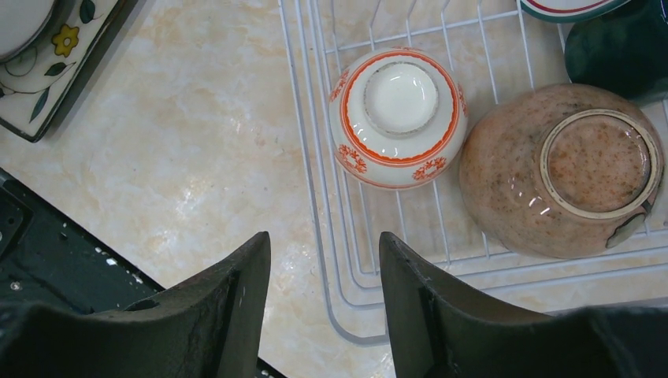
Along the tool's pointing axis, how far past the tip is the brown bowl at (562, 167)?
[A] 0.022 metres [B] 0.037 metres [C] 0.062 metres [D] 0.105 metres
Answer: [C] 0.062 metres
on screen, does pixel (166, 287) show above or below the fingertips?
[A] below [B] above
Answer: [A] below
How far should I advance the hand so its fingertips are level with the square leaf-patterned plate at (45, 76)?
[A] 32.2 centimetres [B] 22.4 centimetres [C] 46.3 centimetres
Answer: [B] 22.4 centimetres
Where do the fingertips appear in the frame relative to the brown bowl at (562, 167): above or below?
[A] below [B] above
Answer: [A] below
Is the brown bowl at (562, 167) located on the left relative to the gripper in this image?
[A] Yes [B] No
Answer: [B] No
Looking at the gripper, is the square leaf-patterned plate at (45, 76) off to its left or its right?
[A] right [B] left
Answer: [B] left
